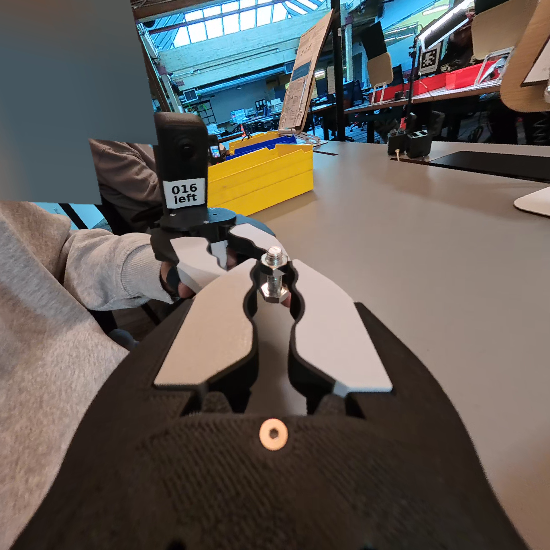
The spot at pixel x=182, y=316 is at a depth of 9 cm.
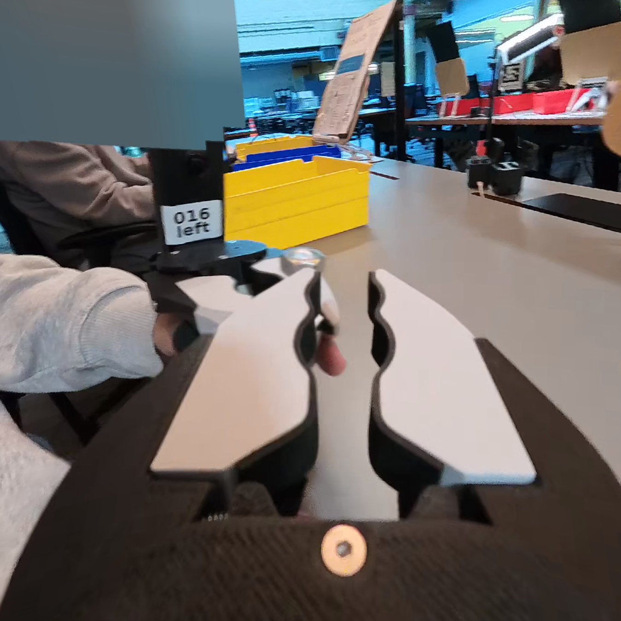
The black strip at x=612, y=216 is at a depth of 51 cm.
